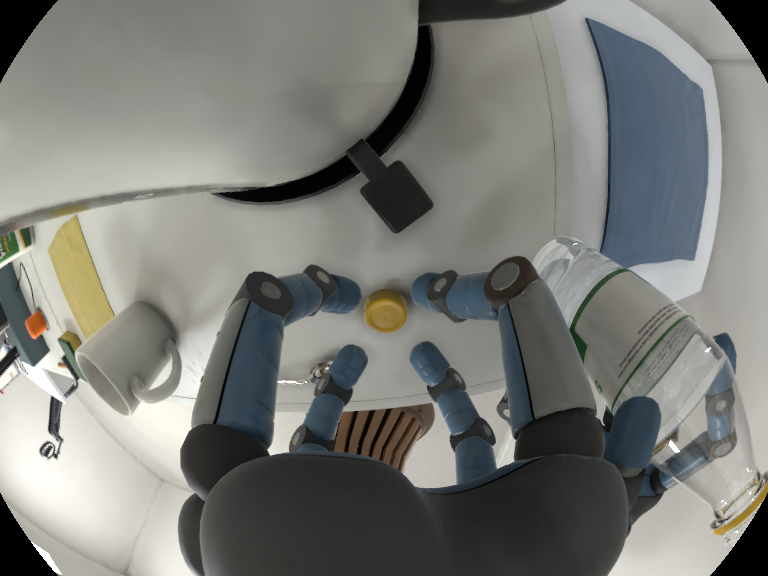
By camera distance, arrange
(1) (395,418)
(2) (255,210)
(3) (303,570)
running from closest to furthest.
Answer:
1. (3) (303,570)
2. (2) (255,210)
3. (1) (395,418)

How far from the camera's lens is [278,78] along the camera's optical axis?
3.2 cm

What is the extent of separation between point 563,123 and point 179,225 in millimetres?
301

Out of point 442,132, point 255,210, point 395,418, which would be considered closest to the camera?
point 442,132

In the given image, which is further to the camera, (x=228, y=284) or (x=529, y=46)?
(x=228, y=284)

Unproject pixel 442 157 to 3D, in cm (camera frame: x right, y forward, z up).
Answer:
(3.7, 14.7, 8.2)

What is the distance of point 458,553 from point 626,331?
112 mm

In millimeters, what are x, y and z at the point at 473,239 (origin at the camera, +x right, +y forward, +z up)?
(62, 172, 34)

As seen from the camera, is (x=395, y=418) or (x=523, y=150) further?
(x=395, y=418)

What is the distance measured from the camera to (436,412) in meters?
1.477

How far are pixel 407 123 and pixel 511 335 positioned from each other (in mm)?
115

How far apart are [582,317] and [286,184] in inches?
7.05

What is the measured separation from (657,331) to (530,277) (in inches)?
2.67

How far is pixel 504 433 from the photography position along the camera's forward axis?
166.2 centimetres

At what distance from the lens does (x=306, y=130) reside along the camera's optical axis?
6.1cm

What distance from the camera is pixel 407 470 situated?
6.177 feet

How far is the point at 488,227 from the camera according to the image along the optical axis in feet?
0.551

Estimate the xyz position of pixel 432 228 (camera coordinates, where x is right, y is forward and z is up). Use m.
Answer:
(0.032, 0.169, 0.039)

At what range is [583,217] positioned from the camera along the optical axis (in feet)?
0.688

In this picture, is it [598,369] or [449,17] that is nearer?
[449,17]

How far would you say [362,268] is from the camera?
181mm

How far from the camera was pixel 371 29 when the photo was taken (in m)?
0.036

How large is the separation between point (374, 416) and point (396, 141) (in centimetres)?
100.0
